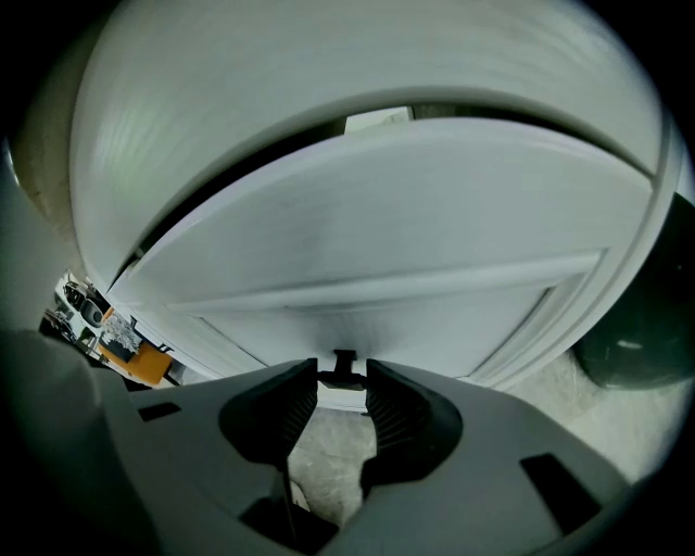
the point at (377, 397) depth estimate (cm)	9
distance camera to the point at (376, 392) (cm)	9
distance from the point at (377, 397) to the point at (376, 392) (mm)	4
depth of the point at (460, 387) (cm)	6
